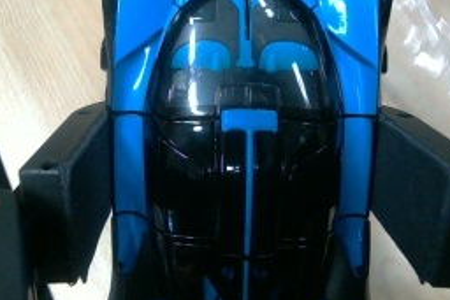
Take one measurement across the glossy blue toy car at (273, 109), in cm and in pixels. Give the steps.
True size: about 5.7 cm
Opposite edges: (109, 109), (377, 109)
Apparent size = 377 - 109 = 268 px
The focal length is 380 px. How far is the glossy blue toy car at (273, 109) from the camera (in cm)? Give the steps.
Depth = focal length * true size / apparent size = 380 * 5.7 / 268 = 8.1 cm
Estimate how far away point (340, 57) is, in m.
0.08
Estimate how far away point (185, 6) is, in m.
0.08
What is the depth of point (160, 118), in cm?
7.7
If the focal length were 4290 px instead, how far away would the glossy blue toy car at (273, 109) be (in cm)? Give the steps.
Depth = focal length * true size / apparent size = 4290 * 5.7 / 268 = 91.2 cm
